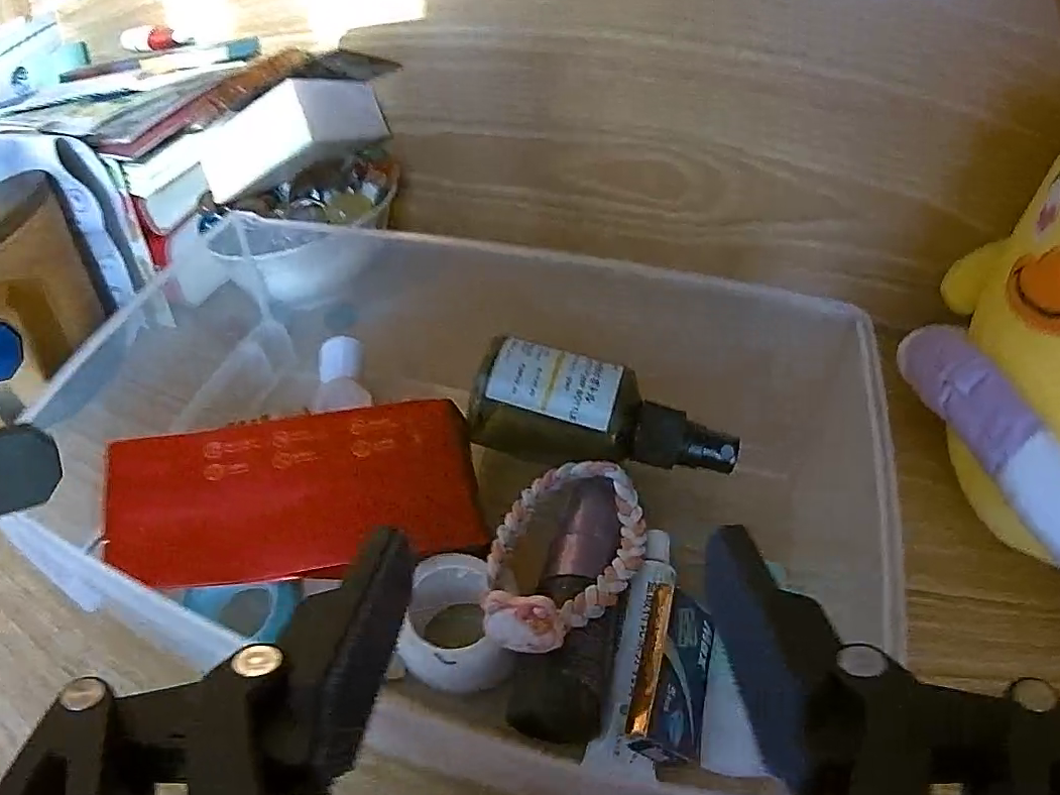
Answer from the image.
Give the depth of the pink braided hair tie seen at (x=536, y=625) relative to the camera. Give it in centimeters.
15.0
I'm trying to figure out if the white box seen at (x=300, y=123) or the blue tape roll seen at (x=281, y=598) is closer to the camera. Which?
blue tape roll
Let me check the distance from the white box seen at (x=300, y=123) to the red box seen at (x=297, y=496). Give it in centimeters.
16.8
